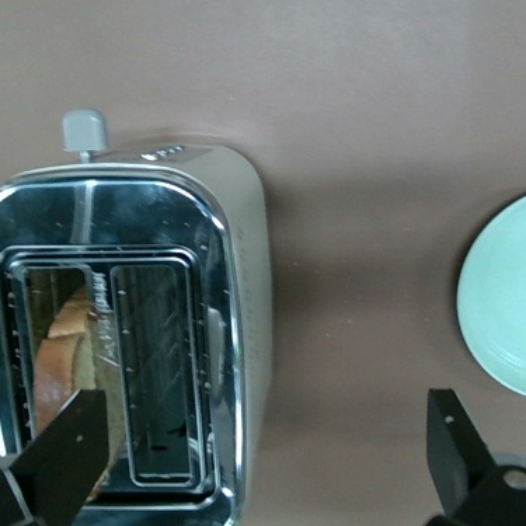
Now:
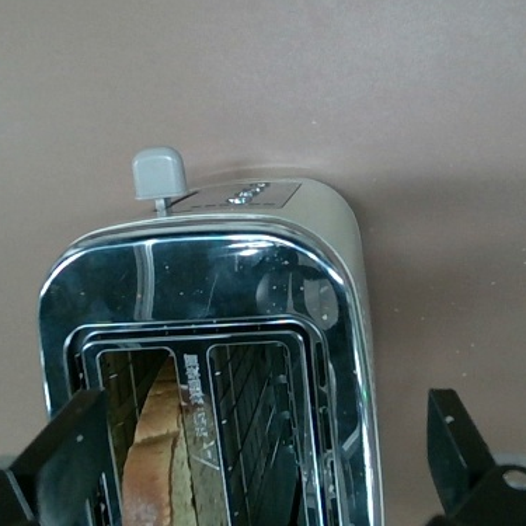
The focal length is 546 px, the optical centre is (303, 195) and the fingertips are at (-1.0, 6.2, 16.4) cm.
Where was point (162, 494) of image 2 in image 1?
[65, 372]
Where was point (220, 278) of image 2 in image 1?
[124, 213]
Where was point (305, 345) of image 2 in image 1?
[189, 270]
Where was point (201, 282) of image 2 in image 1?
[108, 216]
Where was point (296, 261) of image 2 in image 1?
[183, 203]
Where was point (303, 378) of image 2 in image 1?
[187, 296]
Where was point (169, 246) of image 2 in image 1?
[84, 186]
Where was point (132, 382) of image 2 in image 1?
[53, 300]
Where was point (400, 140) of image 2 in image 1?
[304, 119]
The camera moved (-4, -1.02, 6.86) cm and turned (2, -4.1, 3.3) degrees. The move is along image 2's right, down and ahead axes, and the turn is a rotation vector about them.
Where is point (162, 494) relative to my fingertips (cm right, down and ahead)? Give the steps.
In image 1: (65, 372)
Lens distortion: small
With the camera's turn undone = (65, 372) rotated by (-2, 4.1, -3.3) degrees = (118, 400)
Parallax in y = 400 - 494 = -94 px
Pixels from centre = 400 - 195 = 205 px
Depth = (focal length · move down - pixels from centre · move ahead) / parallax = (546 · (-1.02) - 205 · 6.86) / (-94) = (-556.92 - 1406.3) / (-94) = -1963.22 / (-94) = 20.9 cm
Right of the camera = (x - centre x) · depth / focal length = (162 - 303) · 20.9 / 546 = -5.4 cm
Down from the camera = (y - centre y) · depth / focal length = (494 - 195) · 20.9 / 546 = 11.4 cm
From the fingertips = (right, down, depth) - fingertips = (-5.4, 11.4, 20.9) - (-1.0, 6.2, 16.4) = (-4.4, 5.2, 4.5) cm
Between the fingers? no
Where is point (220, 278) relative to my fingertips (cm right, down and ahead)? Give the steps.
In image 1: (124, 213)
Lens distortion: small
With the camera's turn undone = (124, 213) rotated by (-2, 4.1, -3.3) degrees = (168, 241)
Parallax in x = 168 - 220 = -52 px
Pixels from centre = 168 - 303 = -135 px
Depth = (focal length · move right - pixels from centre · move ahead) / parallax = (546 · (-4) - (-135) · 6.86) / (-52) = (-2184 - (-926.1)) / (-52) = -1257.9 / (-52) = 24.2 cm
Right of the camera = (x - centre x) · depth / focal length = (220 - 303) · 24.2 / 546 = -3.7 cm
Down from the camera = (y - centre y) · depth / focal length = (278 - 195) · 24.2 / 546 = 3.7 cm
From the fingertips = (right, down, depth) - fingertips = (-3.7, 3.7, 24.2) - (-1.0, 6.2, 16.4) = (-2.7, -2.5, 7.8) cm
Between the fingers? no
